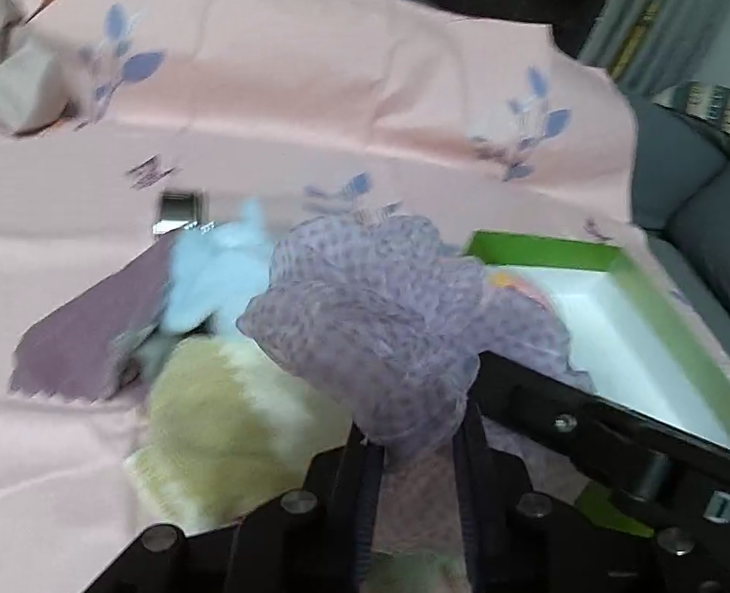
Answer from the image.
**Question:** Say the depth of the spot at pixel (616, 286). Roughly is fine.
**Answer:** 440mm.

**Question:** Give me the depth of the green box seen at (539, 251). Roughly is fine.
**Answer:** 399mm.

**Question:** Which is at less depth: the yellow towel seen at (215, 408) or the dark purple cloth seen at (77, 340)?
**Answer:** The yellow towel.

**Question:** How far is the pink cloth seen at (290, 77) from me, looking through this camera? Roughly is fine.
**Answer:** 537mm.

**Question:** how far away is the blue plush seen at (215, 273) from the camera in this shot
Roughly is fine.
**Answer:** 244mm.

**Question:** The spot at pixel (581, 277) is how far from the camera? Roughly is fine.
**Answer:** 446mm.

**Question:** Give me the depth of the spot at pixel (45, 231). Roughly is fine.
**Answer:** 320mm.

